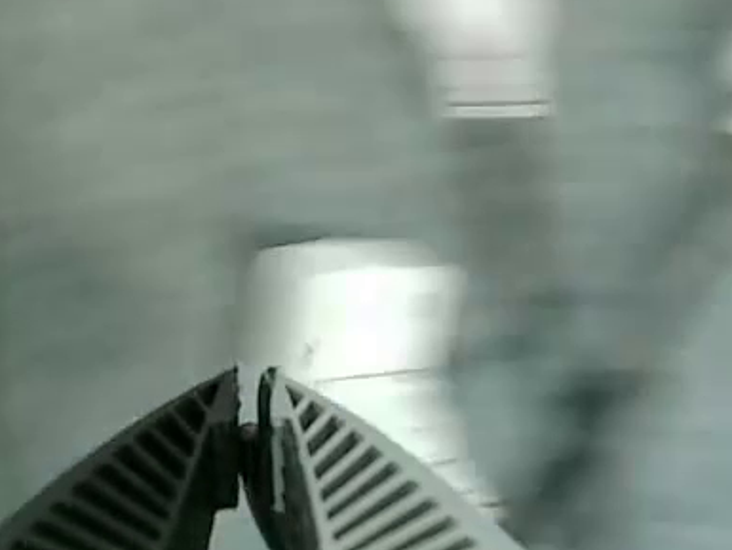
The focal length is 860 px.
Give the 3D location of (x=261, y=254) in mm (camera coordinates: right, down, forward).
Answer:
(-26, -5, 216)

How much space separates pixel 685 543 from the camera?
196mm

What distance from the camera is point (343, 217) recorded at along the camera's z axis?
21.1 cm

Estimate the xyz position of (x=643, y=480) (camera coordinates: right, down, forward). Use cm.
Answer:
(6.1, 4.5, 19.8)

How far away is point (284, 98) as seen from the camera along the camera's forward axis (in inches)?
8.40

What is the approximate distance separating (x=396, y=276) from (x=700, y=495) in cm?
8.2

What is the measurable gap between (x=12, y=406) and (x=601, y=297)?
0.520 feet

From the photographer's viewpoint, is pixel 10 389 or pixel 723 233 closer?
pixel 723 233

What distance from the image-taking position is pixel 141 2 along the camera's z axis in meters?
0.220

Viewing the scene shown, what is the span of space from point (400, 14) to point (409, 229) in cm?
5.1

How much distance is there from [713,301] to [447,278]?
5.7cm

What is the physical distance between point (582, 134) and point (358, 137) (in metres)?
0.051

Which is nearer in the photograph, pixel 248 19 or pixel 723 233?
pixel 723 233

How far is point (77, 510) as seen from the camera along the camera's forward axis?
0.095m

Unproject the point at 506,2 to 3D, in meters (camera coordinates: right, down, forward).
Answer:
(0.032, -0.062, 0.202)

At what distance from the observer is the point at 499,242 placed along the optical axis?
0.203m

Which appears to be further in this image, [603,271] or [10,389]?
[10,389]

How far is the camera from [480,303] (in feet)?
0.672

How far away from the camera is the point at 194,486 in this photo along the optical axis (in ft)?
0.353

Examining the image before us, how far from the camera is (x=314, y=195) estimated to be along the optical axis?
0.697ft
